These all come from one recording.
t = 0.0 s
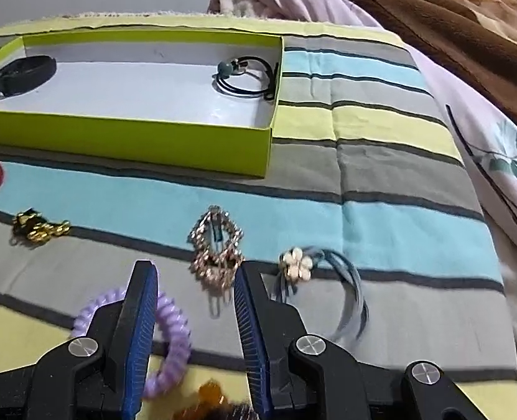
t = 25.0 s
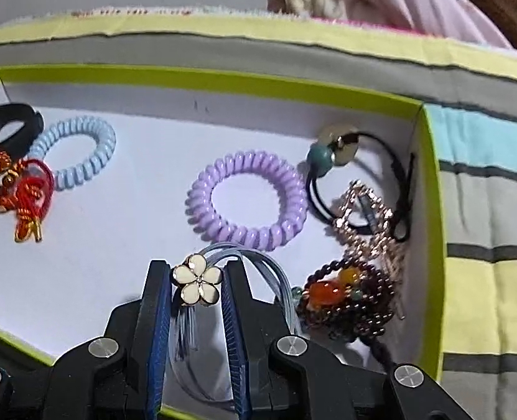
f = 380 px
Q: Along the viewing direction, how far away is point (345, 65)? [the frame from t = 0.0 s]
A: roughly 13.3 inches
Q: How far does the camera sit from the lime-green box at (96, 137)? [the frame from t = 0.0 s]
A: roughly 8.5 inches
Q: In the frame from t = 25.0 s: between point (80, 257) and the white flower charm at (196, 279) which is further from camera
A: point (80, 257)
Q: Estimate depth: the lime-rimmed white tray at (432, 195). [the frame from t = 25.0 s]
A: roughly 5.5 inches
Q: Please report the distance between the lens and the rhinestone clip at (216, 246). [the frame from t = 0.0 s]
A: roughly 7.4 inches
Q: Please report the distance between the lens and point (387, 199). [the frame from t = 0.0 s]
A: roughly 8.5 inches
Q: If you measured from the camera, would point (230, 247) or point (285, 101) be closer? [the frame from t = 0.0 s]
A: point (230, 247)
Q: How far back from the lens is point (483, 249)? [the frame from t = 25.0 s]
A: roughly 6.1 inches
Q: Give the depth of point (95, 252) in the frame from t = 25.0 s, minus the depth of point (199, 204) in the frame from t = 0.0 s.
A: -2.0 inches
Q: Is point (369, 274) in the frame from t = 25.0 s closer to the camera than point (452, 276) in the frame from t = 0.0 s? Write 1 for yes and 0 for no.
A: 1
